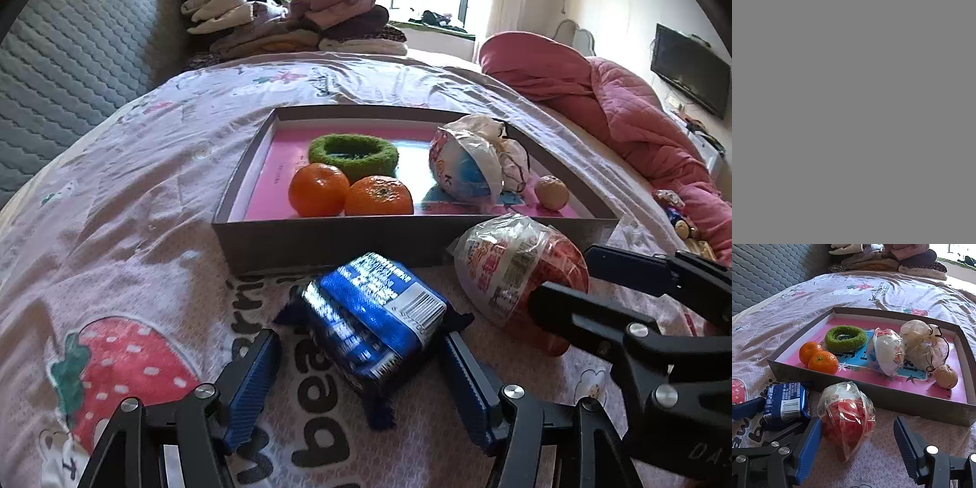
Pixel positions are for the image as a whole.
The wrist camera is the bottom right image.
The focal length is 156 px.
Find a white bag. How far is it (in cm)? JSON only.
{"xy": [887, 352], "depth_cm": 18.1}
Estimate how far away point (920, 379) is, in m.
0.201
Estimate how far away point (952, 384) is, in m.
0.168
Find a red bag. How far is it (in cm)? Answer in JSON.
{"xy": [847, 418], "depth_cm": 11.3}
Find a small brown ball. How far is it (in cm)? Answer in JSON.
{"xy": [946, 376], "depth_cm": 17.0}
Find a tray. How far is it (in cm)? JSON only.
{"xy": [899, 403], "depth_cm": 16.1}
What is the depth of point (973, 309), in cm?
40.7
